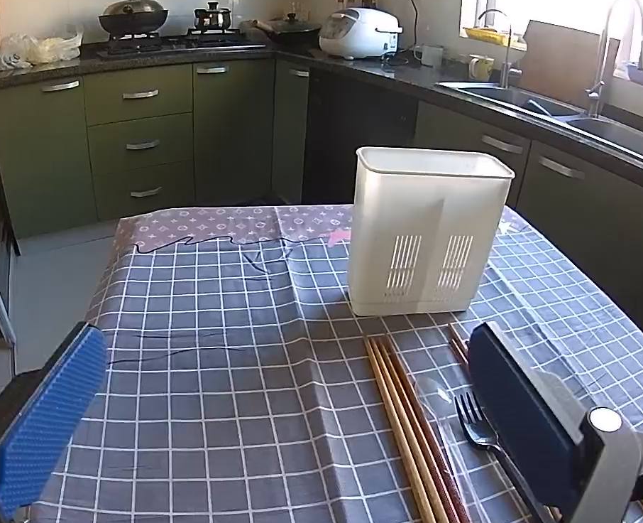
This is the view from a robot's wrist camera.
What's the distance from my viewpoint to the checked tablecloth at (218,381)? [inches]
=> 13.7 in
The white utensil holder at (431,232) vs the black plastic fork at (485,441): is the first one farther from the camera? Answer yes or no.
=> Yes
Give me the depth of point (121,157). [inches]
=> 64.7 in
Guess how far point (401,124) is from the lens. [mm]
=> 1305 mm
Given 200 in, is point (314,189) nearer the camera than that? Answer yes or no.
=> Yes
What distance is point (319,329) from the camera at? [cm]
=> 41.4 cm
